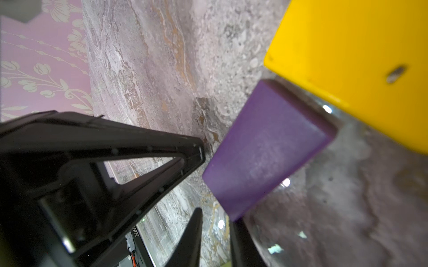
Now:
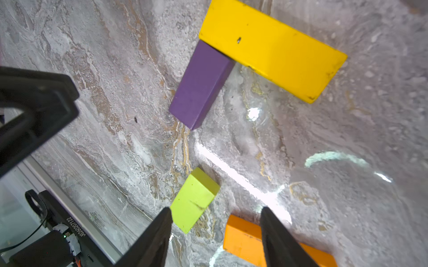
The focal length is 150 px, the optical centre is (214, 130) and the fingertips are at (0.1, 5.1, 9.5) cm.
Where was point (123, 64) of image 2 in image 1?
[161, 88]
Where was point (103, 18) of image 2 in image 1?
[143, 31]
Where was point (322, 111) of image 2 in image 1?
out of view
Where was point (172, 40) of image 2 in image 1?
[218, 56]
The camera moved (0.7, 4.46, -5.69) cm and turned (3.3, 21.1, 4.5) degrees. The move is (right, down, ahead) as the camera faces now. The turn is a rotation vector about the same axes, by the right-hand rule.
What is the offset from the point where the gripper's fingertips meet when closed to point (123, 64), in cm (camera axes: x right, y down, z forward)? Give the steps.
Match in image 1: (161, 88)
Lens distortion: small
With the camera's turn undone = (161, 88) rotated by (-3.3, -21.1, -4.5) degrees = (83, 96)
Disparity in x = 83 - 123 = -40 px
Pixels from centre = 83 - 214 = -131 px
Depth = (focal length * move right - pixels from centre * move ahead) / disparity = (150 * 0.7 - (-131) * (-5.69)) / (-40) = (105 - 745.39) / (-40) = -640.39 / (-40) = 16.0 cm
Right of the camera: about -9.7 cm
Down from the camera: about -6.6 cm
Offset = (right, down, depth) - fingertips = (-9.7, -6.6, 16.0) - (0.1, 5.1, 9.5) = (-9.8, -11.7, 6.5) cm
Between the fingers? no
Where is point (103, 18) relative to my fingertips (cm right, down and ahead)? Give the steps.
Match in image 1: (143, 31)
Lens distortion: small
With the camera's turn undone = (143, 31) rotated by (-3.3, -21.1, -4.5) degrees = (51, 24)
Disparity in x = 51 - 103 = -52 px
Pixels from centre = 51 - 214 = -163 px
Depth = (focal length * move right - pixels from centre * move ahead) / disparity = (150 * 0.7 - (-163) * (-5.69)) / (-52) = (105 - 927.47) / (-52) = -822.47 / (-52) = 15.8 cm
Right of the camera: about -11.7 cm
Down from the camera: about -11.1 cm
Offset = (right, down, depth) - fingertips = (-11.7, -11.1, 15.8) - (0.1, 5.1, 9.5) = (-11.8, -16.2, 6.3) cm
Between the fingers? no
